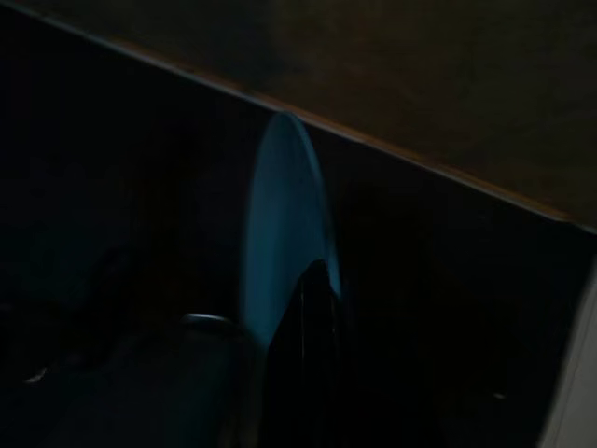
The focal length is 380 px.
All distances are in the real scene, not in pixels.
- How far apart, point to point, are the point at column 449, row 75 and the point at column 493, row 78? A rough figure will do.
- 2in
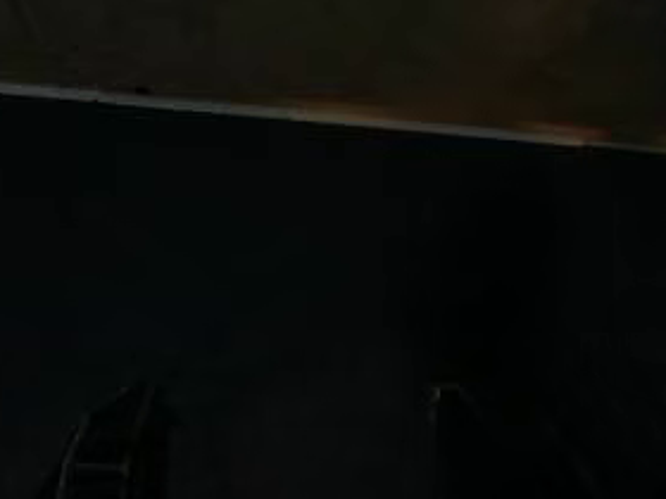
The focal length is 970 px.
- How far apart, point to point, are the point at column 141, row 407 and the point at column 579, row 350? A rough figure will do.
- 26in
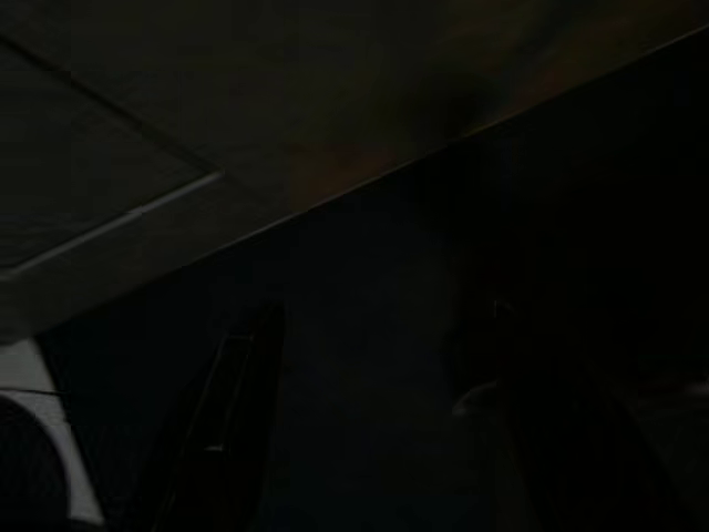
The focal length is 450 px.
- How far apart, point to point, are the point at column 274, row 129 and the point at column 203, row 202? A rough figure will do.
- 4in
